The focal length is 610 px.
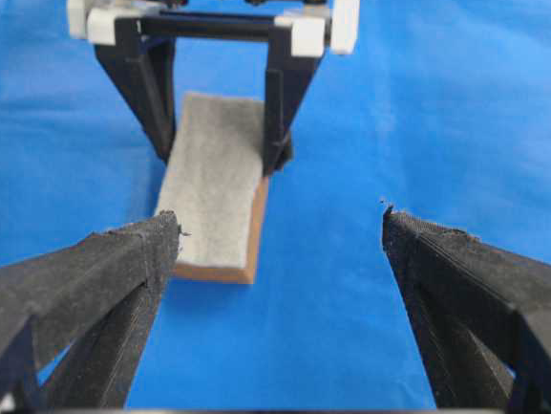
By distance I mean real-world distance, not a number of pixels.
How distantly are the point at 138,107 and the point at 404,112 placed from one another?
17.0cm

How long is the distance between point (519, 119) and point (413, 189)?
0.293 ft

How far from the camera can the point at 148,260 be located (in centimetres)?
14.0

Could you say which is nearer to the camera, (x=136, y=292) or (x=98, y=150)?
(x=136, y=292)

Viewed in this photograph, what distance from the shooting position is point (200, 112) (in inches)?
13.03

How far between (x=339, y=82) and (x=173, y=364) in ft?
0.680

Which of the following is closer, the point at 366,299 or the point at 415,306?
the point at 415,306

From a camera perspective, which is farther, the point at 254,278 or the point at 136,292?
the point at 254,278

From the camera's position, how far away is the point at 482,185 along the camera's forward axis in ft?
1.175

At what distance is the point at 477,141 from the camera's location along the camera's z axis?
14.71 inches

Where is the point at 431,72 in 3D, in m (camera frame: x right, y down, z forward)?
(0.103, -0.089, 0.401)

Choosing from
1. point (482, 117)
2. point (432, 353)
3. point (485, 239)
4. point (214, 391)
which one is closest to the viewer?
point (432, 353)

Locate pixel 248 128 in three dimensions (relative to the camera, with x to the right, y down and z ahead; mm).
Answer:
(-14, -42, 324)

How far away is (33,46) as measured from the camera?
415 mm

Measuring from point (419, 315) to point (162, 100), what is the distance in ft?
0.716

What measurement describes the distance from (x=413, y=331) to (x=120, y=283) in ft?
0.225

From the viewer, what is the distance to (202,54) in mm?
411

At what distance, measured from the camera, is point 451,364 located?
0.128 metres

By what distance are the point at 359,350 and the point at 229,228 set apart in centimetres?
9.1

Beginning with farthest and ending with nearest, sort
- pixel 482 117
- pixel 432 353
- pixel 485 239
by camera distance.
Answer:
pixel 482 117, pixel 485 239, pixel 432 353

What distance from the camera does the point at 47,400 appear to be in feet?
0.307

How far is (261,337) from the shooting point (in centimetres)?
31.5

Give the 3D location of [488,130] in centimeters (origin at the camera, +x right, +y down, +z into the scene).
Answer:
(13.2, -4.8, 37.8)
